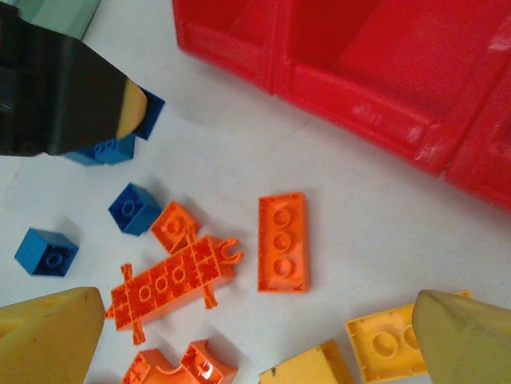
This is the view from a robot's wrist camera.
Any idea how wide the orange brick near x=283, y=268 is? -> About 3.2 cm.
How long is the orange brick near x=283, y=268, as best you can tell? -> About 6.4 cm.
